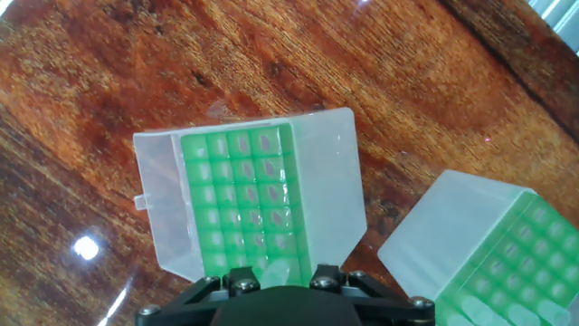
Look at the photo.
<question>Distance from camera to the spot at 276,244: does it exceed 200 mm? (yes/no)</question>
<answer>Yes.</answer>
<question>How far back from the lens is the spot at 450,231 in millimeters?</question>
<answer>Looks like 350 mm.</answer>
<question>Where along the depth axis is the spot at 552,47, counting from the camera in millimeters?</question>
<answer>I'd estimate 426 mm.</answer>
